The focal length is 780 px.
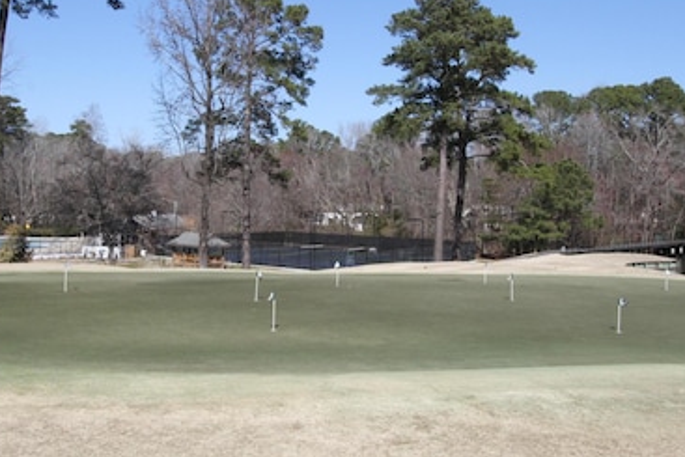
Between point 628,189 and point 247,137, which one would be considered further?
point 628,189

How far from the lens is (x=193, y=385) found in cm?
842

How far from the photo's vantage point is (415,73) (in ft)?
141

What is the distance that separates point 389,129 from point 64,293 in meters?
28.3

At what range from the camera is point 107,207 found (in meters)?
52.7

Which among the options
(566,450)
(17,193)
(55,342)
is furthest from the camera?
(17,193)

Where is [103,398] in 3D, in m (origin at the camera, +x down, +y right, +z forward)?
(1.66, -2.35, 7.68)

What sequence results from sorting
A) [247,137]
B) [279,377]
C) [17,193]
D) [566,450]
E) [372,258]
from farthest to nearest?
[17,193] > [372,258] > [247,137] > [279,377] > [566,450]

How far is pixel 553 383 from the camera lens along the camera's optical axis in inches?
368

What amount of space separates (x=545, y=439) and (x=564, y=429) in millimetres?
403

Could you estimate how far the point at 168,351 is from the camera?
36.6 ft

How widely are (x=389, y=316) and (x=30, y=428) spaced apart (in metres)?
9.92

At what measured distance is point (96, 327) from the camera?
1326 cm

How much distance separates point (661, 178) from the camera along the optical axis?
72.4m

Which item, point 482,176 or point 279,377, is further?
point 482,176

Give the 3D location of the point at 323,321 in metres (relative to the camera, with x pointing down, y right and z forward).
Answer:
(1.74, -0.36, 14.88)

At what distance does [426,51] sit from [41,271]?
1013 inches

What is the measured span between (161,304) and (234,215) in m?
54.6

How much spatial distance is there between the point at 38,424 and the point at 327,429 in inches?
99.0

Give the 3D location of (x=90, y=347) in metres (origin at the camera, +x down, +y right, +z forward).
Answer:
(1.72, -3.64, 11.24)

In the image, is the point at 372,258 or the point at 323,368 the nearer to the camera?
the point at 323,368

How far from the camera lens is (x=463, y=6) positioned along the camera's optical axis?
140 feet

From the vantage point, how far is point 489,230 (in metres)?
58.4
